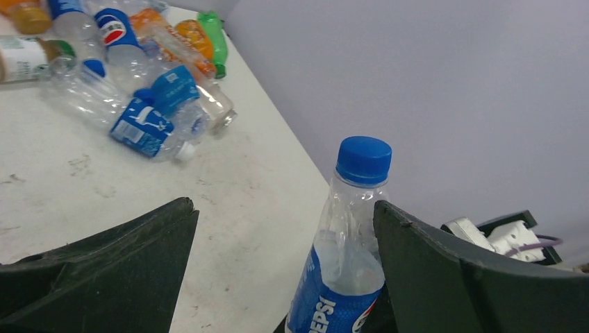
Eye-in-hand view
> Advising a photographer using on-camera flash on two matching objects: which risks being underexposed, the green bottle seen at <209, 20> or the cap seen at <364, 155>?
the green bottle
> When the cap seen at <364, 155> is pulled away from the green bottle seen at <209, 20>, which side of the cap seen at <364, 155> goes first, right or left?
right
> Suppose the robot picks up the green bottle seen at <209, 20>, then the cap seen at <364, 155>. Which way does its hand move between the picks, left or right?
right
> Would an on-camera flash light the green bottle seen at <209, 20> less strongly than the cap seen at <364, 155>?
yes
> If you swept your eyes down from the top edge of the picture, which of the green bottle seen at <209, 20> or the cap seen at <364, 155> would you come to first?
the green bottle
